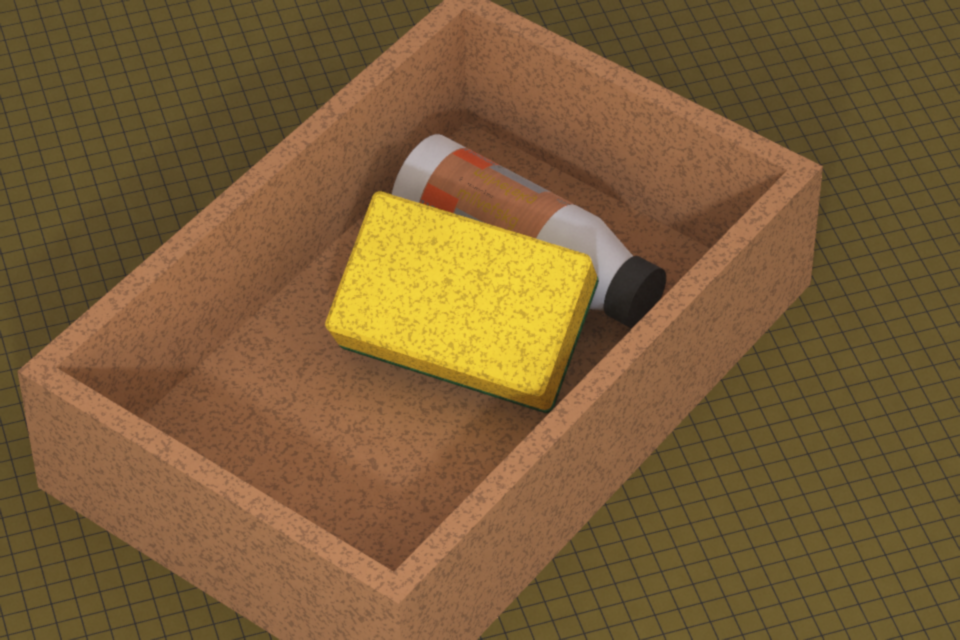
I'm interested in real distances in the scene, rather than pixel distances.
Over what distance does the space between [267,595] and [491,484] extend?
105 millimetres

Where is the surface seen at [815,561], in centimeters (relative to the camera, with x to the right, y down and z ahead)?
(14.1, 10.1, 127.2)

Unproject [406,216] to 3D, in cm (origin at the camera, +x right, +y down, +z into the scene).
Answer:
(-3.2, -4.5, 131.8)

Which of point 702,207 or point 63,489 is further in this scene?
point 702,207

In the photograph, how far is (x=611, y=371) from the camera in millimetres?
1245

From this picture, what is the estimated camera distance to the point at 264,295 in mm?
1366

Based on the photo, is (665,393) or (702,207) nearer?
(665,393)

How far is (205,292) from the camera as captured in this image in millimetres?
1321

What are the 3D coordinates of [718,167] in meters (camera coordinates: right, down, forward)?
(0.107, -0.068, 1.353)

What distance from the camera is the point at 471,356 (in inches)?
51.05

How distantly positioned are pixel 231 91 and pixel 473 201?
0.174 meters

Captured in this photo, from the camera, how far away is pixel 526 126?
1423mm

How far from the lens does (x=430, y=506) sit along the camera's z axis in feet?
4.232

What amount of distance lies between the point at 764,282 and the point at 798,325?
0.041 m

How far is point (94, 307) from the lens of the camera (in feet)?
4.171

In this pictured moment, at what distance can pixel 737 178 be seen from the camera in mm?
1349

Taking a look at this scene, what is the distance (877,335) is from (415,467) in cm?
22.1

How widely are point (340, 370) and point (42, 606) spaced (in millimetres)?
176

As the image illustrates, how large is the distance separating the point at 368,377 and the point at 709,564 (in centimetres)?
17.9

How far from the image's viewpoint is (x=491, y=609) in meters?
1.244
